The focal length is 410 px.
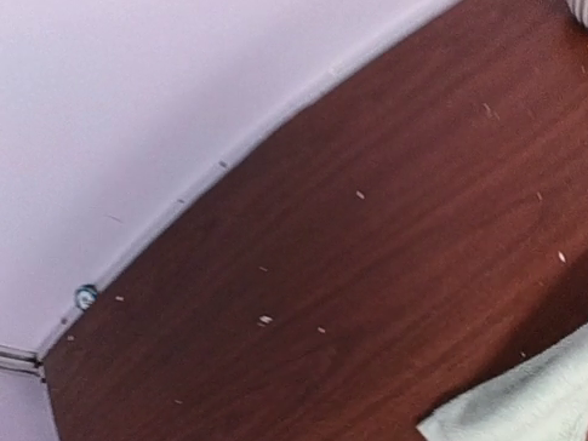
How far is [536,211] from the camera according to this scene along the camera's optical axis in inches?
11.04

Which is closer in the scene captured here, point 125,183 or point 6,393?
point 125,183

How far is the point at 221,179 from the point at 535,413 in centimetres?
37.9

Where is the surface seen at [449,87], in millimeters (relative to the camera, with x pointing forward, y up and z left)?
(363, 132, -147)

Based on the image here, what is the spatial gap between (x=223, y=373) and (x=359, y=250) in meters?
0.168

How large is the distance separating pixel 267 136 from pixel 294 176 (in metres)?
0.071

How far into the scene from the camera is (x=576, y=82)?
302 mm

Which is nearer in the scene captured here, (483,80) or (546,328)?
(546,328)

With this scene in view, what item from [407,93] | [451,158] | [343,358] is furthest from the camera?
[407,93]

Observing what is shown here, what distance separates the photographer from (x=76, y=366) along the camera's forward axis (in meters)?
0.460

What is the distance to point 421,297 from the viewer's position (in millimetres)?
298

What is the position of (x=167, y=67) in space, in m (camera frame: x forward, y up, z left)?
(0.370, 0.150, 0.124)

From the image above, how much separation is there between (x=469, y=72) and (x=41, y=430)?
729 millimetres

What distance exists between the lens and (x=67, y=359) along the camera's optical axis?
47.7 centimetres

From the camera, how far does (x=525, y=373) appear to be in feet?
0.765

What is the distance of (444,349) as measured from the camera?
0.901 ft

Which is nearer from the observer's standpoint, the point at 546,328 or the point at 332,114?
the point at 546,328

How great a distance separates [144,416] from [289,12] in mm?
442

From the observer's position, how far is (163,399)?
1.231 feet

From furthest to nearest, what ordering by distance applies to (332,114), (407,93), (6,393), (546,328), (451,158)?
(6,393) → (332,114) → (407,93) → (451,158) → (546,328)

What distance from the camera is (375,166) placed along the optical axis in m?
0.365

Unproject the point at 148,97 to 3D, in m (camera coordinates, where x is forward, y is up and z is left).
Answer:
(0.382, 0.124, 0.147)

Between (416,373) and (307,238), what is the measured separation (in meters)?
0.155
